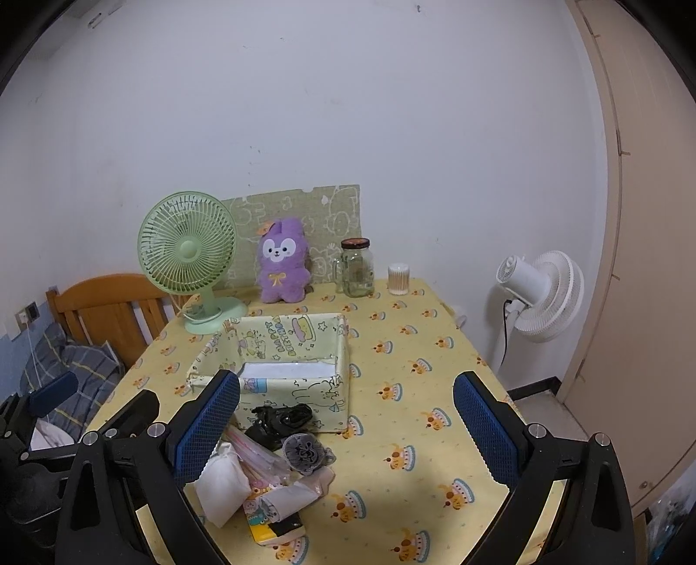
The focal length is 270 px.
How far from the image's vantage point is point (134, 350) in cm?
81.6

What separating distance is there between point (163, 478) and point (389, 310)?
0.576m

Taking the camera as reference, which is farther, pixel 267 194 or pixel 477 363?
pixel 267 194

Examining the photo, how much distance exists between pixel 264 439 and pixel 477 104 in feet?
3.105

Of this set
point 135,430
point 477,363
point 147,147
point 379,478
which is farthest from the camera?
point 147,147

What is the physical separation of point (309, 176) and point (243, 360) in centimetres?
49.6

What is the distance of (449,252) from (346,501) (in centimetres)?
72.1

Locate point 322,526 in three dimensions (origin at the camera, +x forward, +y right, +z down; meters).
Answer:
(0.195, -0.024, 0.229)

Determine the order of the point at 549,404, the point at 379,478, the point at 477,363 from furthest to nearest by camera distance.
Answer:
the point at 549,404, the point at 477,363, the point at 379,478

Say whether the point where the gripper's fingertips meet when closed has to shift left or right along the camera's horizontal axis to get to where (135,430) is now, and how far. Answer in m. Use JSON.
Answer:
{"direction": "left", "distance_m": 0.106}

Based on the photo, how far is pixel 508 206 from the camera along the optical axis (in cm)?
71.2

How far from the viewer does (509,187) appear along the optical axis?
686 mm

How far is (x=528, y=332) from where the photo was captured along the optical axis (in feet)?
2.099

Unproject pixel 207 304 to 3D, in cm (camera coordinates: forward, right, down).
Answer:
(59.6, -33.9, 1.7)

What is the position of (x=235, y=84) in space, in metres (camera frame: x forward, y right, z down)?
(0.525, -0.311, -0.601)

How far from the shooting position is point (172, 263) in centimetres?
43.8

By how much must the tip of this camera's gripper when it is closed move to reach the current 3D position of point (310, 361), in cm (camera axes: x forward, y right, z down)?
(29.9, -6.0, 6.8)

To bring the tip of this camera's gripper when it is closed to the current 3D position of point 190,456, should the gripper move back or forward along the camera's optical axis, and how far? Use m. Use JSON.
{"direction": "back", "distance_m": 0.067}

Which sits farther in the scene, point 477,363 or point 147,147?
point 147,147

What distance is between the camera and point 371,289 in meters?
0.687

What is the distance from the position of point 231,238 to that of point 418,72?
26.93 inches

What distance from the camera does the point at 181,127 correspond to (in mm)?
558

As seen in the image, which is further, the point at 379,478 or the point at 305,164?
the point at 305,164

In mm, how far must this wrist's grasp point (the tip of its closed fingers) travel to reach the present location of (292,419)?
158

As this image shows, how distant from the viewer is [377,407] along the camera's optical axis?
34.7cm

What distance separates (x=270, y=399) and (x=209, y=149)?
690 mm

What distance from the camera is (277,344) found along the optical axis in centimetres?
41.8
